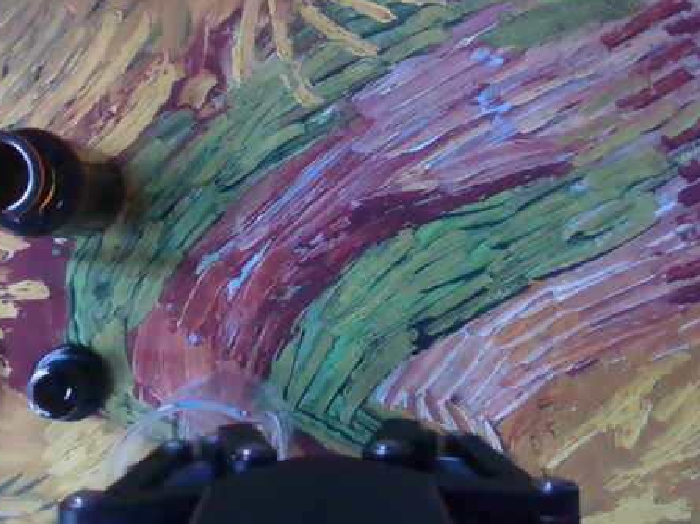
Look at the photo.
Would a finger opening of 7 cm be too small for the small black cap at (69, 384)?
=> Nope.
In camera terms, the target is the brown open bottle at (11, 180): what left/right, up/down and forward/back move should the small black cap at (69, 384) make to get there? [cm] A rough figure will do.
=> Left 0 cm, then up 11 cm, then back 7 cm.
